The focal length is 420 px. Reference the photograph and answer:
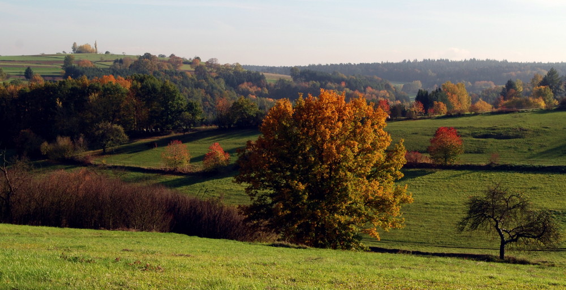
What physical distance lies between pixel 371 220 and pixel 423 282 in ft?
50.0

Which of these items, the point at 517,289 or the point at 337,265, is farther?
the point at 337,265

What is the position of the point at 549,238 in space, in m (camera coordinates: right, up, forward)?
(17.92, -6.32, 28.36)

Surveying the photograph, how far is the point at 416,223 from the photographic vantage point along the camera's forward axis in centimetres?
4594

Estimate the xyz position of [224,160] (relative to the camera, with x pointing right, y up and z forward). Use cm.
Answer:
(-976, -257, 7094)

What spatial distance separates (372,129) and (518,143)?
55.6 meters

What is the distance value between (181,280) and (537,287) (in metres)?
12.1

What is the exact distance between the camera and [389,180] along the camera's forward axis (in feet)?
102

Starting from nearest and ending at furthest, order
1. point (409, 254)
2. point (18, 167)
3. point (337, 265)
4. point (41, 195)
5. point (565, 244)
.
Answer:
point (337, 265) → point (409, 254) → point (565, 244) → point (41, 195) → point (18, 167)

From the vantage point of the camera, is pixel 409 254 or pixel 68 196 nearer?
pixel 409 254

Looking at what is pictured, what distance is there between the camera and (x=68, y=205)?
44.0 meters

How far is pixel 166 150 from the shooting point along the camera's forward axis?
259 ft

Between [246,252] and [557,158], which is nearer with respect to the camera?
[246,252]

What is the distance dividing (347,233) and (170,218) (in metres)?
21.1

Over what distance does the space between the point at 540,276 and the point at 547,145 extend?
63299 mm

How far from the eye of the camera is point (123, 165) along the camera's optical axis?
7450 cm

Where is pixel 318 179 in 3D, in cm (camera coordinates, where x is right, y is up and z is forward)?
(249, -243, 2962)

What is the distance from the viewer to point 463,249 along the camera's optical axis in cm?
3675

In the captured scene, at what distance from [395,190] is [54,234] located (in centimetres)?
2448

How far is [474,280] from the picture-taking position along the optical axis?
51.8 ft

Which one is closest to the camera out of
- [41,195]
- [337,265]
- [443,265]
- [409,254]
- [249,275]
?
[249,275]

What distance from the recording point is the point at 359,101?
3148 centimetres

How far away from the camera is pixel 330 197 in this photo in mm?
29438
